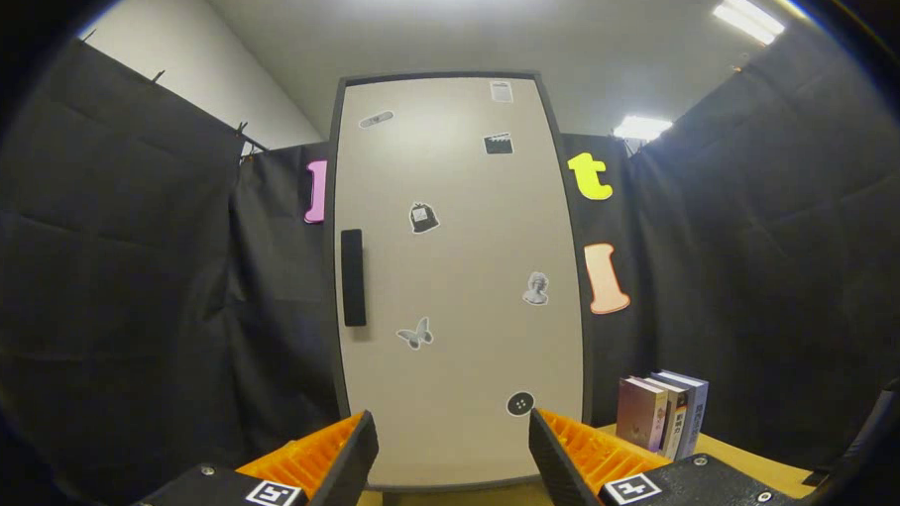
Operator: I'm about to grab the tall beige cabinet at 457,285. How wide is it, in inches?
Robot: Roughly 13.4 in.
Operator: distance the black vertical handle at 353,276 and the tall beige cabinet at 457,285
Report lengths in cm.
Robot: Roughly 13.8 cm.
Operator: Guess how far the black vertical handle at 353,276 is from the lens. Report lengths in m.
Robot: Roughly 0.406 m.
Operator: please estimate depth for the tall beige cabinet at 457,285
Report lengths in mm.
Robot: Roughly 434 mm.
